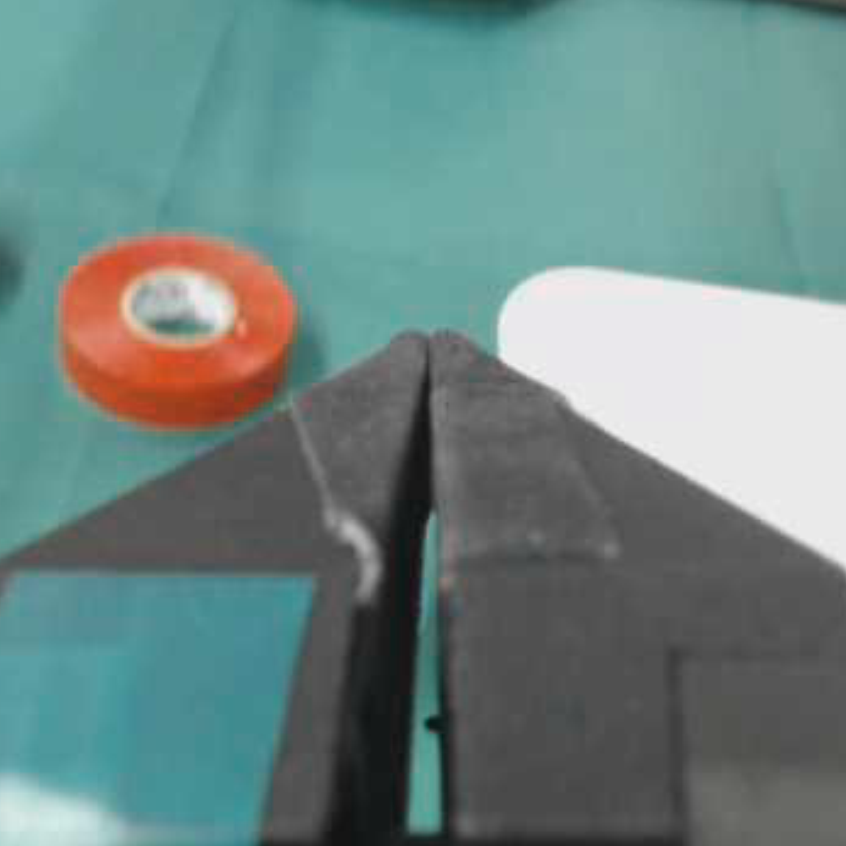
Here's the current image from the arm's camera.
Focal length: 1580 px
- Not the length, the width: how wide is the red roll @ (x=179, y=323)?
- Close to 0.072 meters.
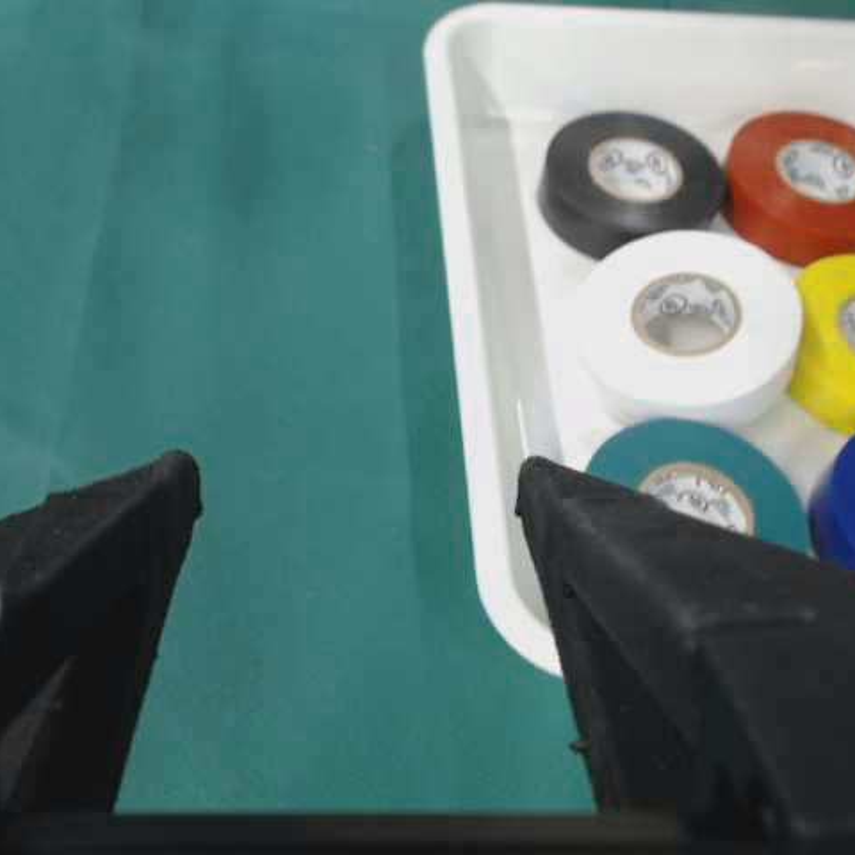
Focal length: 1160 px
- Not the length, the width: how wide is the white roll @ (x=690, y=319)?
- Close to 0.073 meters.
